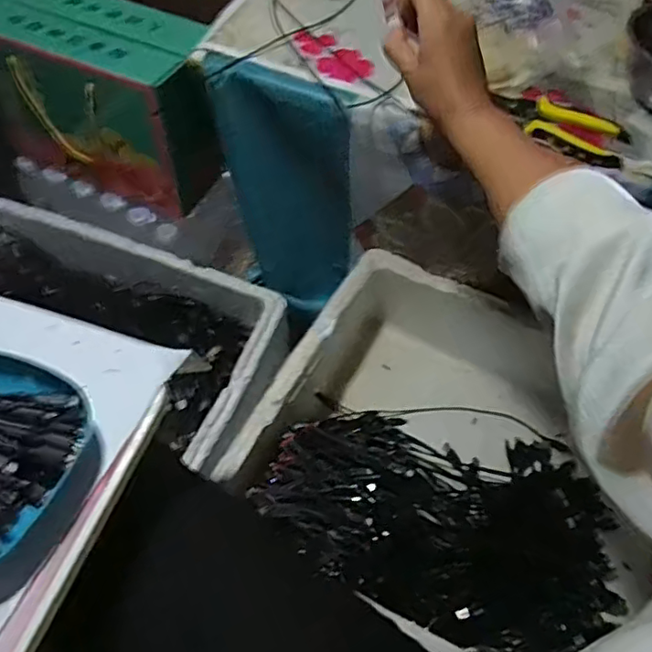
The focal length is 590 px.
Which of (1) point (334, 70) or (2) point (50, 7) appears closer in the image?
(1) point (334, 70)

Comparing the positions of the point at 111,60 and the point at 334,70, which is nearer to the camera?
the point at 334,70

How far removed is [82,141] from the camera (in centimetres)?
89.1

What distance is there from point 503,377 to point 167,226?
560 mm

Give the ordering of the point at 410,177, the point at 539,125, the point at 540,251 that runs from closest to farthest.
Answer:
the point at 540,251 < the point at 539,125 < the point at 410,177

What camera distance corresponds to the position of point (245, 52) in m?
0.670

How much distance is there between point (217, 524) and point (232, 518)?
0.014 meters

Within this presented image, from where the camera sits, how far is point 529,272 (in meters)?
0.410

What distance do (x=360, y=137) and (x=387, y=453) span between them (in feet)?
1.216

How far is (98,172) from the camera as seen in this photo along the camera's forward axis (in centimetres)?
93.6

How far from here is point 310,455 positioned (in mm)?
713

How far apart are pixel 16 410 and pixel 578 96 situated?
0.624 metres

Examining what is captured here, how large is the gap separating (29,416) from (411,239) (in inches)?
20.71

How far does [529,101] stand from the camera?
0.601 meters

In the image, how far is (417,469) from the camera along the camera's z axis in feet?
2.469

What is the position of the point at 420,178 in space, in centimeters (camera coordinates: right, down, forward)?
(11.0, -17.1, 66.9)

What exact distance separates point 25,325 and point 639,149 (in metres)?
0.620

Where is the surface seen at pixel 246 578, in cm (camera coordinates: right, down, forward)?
(-6.8, 21.9, 53.1)

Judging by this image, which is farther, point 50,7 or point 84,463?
point 50,7

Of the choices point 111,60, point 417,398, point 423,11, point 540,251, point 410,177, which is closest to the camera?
point 540,251

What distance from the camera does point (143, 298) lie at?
945 millimetres

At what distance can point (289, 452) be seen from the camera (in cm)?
71.7

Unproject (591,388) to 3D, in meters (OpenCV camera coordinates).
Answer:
(0.151, 0.035, 0.327)
